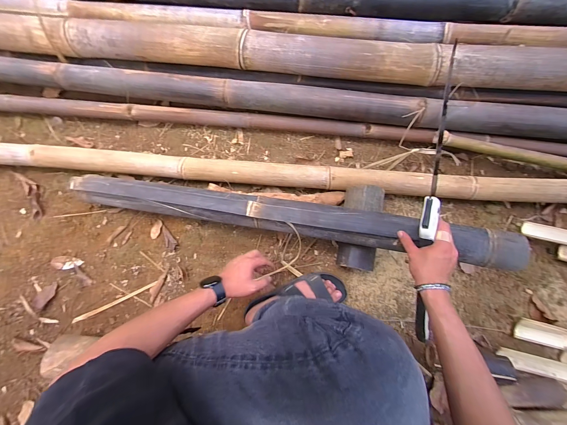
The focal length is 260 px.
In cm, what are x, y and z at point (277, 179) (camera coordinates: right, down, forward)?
(-1.6, -9.0, 73.0)

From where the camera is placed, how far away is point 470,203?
75.9cm

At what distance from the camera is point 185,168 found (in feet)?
2.42

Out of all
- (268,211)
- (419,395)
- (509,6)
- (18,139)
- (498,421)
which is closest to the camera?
(419,395)

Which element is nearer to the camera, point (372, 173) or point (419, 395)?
point (419, 395)

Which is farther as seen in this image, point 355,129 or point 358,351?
point 355,129

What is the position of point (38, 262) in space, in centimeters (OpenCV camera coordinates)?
(-69.4, 14.3, 74.9)

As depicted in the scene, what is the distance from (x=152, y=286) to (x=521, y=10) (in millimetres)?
1231

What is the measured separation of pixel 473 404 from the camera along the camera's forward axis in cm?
36.8

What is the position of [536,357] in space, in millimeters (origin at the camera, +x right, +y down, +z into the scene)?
(623, 357, 649)

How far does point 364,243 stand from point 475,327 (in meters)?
0.40

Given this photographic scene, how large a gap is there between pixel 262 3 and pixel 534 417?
123.1cm

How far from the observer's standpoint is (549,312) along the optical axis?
0.66m

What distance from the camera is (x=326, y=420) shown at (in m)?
0.21

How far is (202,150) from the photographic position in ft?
2.68

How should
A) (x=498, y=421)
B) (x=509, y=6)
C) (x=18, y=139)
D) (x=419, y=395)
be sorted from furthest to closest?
(x=18, y=139) > (x=509, y=6) > (x=498, y=421) > (x=419, y=395)

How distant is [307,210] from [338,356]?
0.38 metres

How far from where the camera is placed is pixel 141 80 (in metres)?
0.73

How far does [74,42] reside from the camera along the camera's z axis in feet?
2.43

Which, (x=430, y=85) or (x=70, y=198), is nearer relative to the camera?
(x=430, y=85)

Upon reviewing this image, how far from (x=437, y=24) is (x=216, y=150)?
0.71m

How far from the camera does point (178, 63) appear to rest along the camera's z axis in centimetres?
76.2

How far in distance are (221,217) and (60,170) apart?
58.8cm
